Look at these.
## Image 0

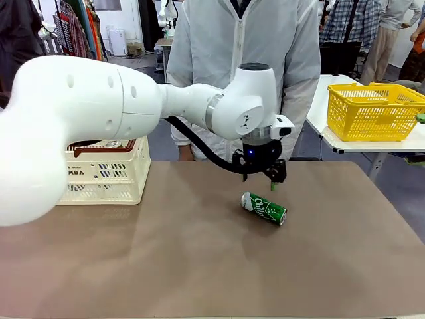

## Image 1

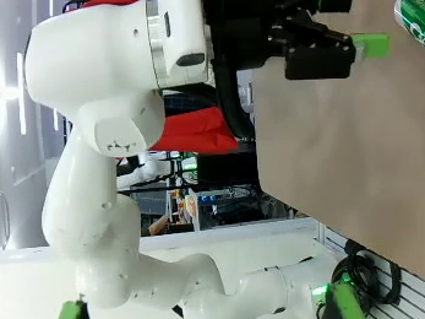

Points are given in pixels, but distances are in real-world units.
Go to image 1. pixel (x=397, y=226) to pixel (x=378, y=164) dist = 3.8 inches
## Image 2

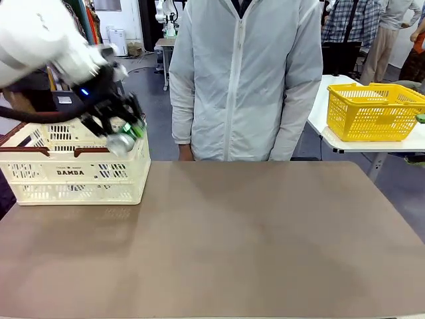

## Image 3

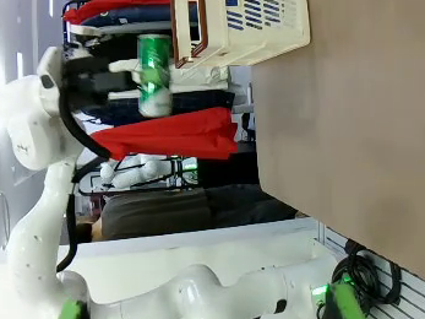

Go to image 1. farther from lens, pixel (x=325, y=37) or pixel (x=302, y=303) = Pixel (x=302, y=303)
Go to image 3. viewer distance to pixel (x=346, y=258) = 37.6 inches
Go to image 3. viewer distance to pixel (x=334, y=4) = 26.8 inches
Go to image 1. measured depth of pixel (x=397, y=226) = 22.7 inches
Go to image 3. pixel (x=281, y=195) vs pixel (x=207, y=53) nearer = Pixel (x=207, y=53)
